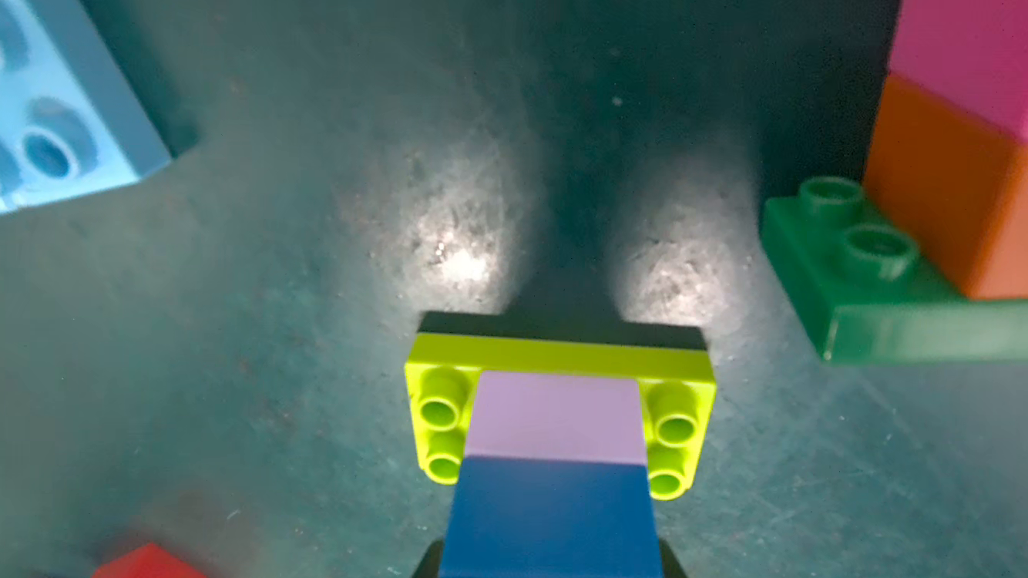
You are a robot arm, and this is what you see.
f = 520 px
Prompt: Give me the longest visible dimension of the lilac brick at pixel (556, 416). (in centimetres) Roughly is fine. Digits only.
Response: 3

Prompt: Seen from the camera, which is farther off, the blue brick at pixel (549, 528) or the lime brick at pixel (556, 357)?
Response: lime brick

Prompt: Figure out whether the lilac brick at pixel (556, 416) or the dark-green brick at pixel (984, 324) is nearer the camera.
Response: dark-green brick

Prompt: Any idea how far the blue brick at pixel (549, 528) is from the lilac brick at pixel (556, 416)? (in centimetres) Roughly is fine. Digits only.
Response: 2

